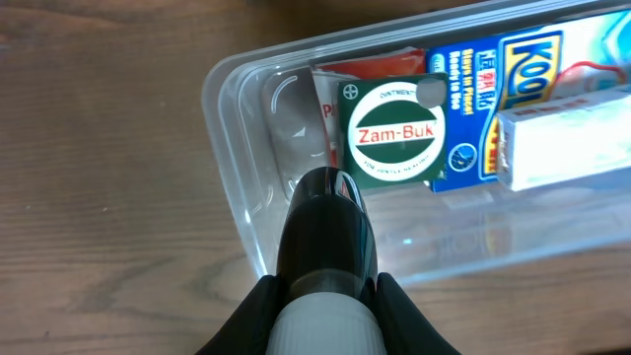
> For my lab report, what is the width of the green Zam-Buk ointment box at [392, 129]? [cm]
The estimated width of the green Zam-Buk ointment box at [392, 129] is 7 cm.
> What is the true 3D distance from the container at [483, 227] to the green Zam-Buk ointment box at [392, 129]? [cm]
Measured in 3D, the distance from the container at [483, 227] to the green Zam-Buk ointment box at [392, 129] is 15 cm.
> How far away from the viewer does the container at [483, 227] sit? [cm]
Seen from the camera, the container at [483, 227] lies at a depth of 28 cm.
